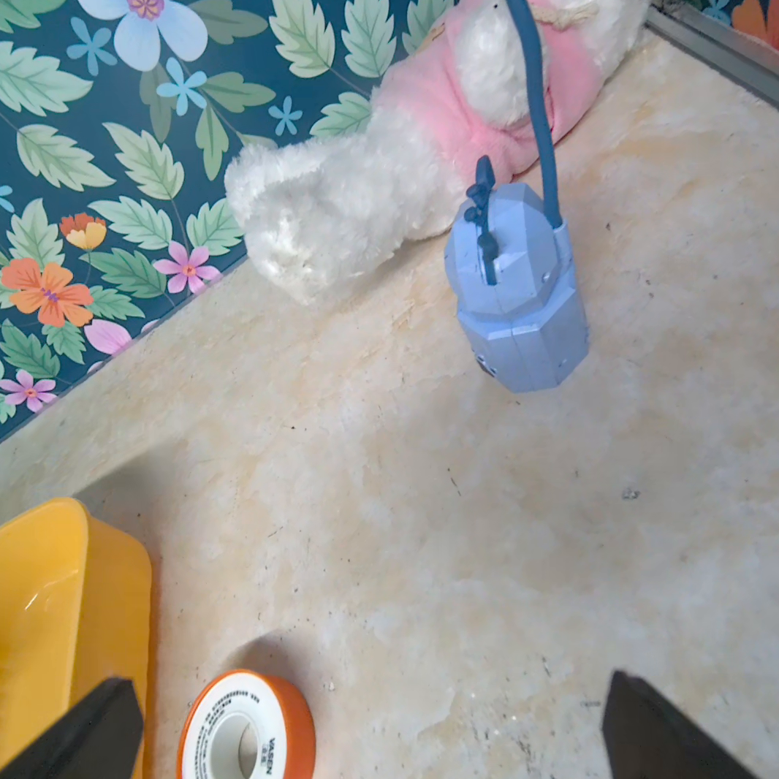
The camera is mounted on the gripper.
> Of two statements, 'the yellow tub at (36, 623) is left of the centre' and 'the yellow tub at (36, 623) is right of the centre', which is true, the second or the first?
the first
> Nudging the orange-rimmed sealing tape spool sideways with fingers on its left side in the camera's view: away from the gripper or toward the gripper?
toward the gripper
